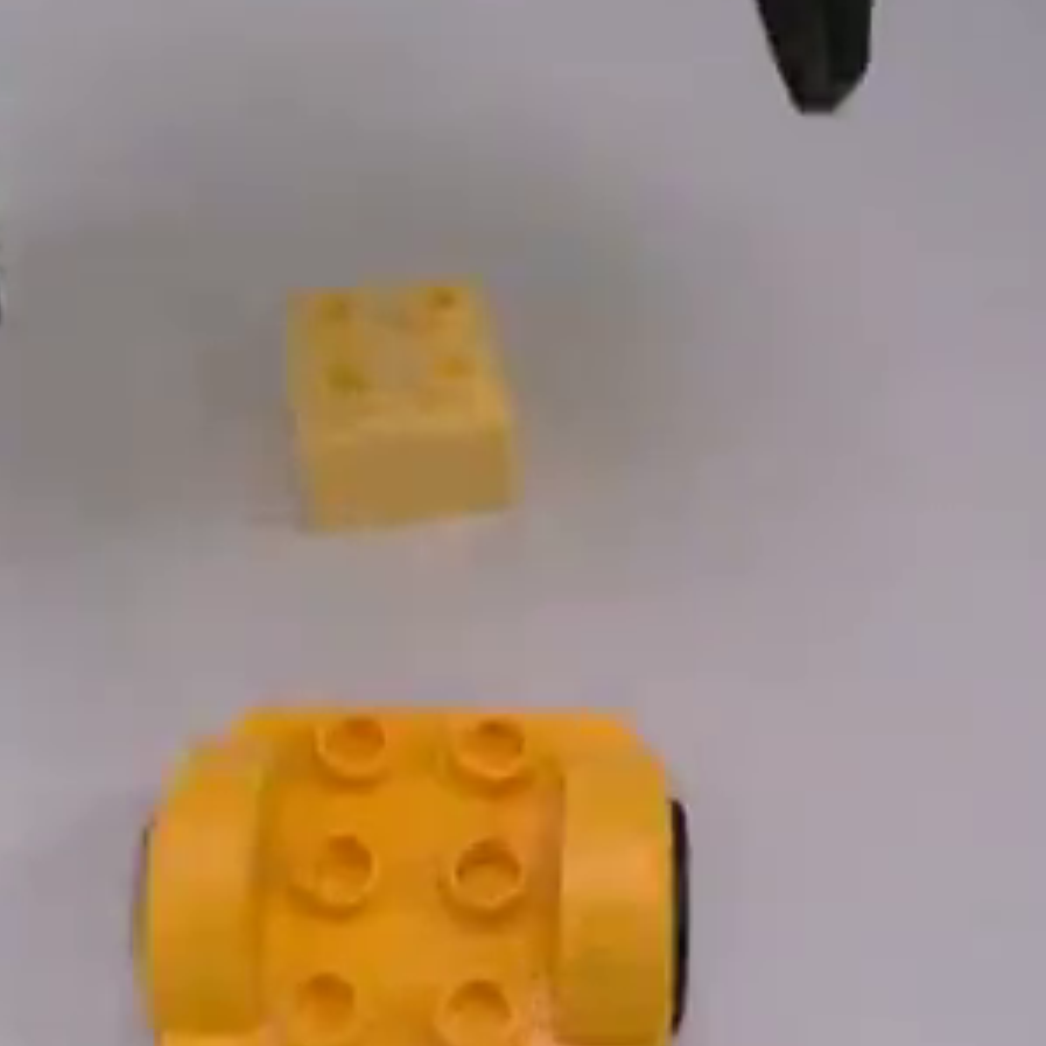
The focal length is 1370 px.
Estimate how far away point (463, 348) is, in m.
0.209
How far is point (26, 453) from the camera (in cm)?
22.7
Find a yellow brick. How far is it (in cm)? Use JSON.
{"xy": [404, 411], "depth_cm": 20.4}
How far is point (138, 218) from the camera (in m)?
0.267
